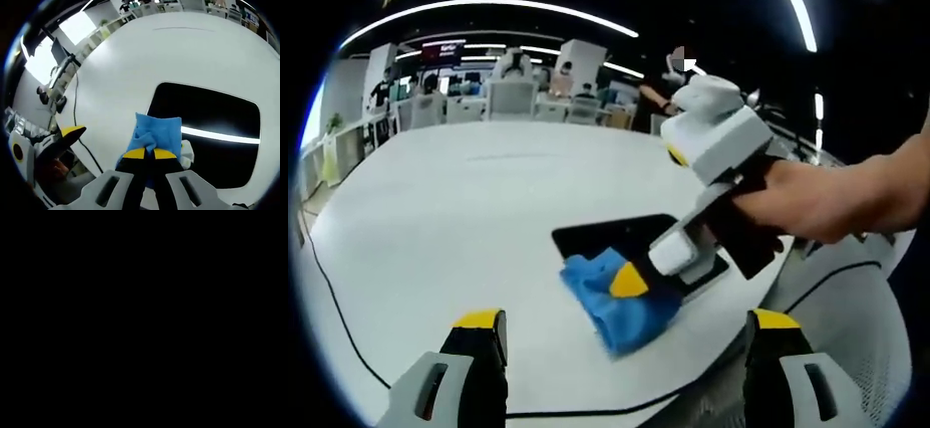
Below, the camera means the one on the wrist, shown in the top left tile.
[request] please estimate depth for the blue cleaning cloth at (x=157, y=131)
No need to be exact.
[reply] About 11 centimetres.
[request] What is the depth value of pixel (x=172, y=157)? No need to be exact.
[reply] About 8 centimetres.
[request] please estimate depth for pixel (x=112, y=110)
No need to be exact.
[reply] About 19 centimetres.
[request] Along the optical axis, what's the offset from pixel (x=127, y=86) to pixel (x=90, y=58)? No need to be exact.
[reply] About 23 centimetres.
[request] For this image, determine the depth of pixel (x=150, y=88). No need to be exact.
[reply] About 18 centimetres.
[request] Find the depth of pixel (x=112, y=168). No need to be exact.
[reply] About 14 centimetres.
[request] How far does pixel (x=187, y=75) lie from the point of view of this shot? No need to be exact.
[reply] About 16 centimetres.
